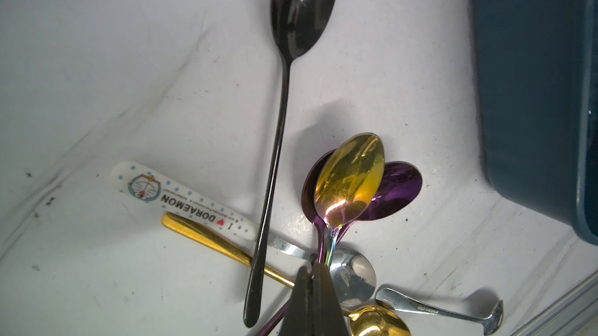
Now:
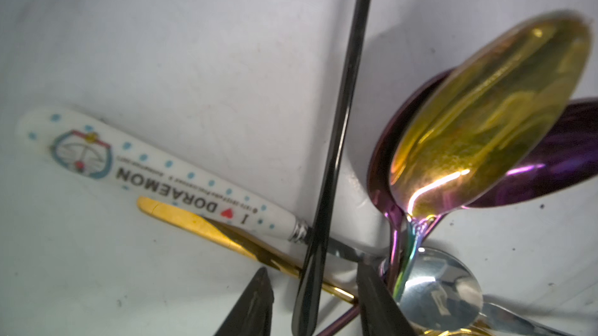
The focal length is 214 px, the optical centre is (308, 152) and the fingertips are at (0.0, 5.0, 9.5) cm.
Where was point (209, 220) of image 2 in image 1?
[207, 229]
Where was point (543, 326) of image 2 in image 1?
[423, 303]
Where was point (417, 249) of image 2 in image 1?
[334, 248]
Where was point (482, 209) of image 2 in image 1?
[370, 221]
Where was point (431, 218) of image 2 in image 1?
[340, 227]
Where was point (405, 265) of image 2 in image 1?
[327, 259]
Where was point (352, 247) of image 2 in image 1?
[298, 248]
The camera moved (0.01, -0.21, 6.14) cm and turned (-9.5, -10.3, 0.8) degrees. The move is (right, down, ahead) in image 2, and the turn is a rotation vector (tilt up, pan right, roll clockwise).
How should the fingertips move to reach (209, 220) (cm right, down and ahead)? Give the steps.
Same point in image 1: (207, 229)
Lens distortion: small
Corrected for the turn = (207, 229) rotated by (9.5, 10.3, -0.8) degrees = (255, 188)
Shift in x = 255 - 209 = 46 px
Pixels from centre = 255 - 308 = -53 px
Depth = (focal length * move right - pixels from centre * move ahead) / shift = (214 * 0.01 - (-53) * 6.14) / 46 = (2.14 - (-325.42)) / 46 = 327.56 / 46 = 7.1 cm
Right of the camera ≈ -3.3 cm
Down from the camera ≈ 2.1 cm
From the fingertips = (right, down, depth) - fingertips = (-3.3, 2.1, 7.1) - (0.0, 5.0, 9.5) = (-3.3, -2.9, -2.4) cm
Between the fingers? no
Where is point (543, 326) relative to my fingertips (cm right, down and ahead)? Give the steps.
Same point in image 1: (423, 303)
Lens distortion: small
Corrected for the turn = (423, 303) rotated by (9.5, 10.3, -0.8) degrees = (465, 267)
Shift in x = 465 - 543 = -78 px
Pixels from centre = 465 - 308 = 157 px
Depth = (focal length * move right - pixels from centre * move ahead) / shift = (214 * 0.01 - 157 * 6.14) / (-78) = (2.14 - 963.98) / (-78) = -961.84 / (-78) = 12.3 cm
Right of the camera ≈ 13.6 cm
Down from the camera ≈ 9.4 cm
From the fingertips = (right, down, depth) - fingertips = (13.6, 9.4, 12.3) - (0.0, 5.0, 9.5) = (13.6, 4.4, 2.8) cm
Between the fingers? no
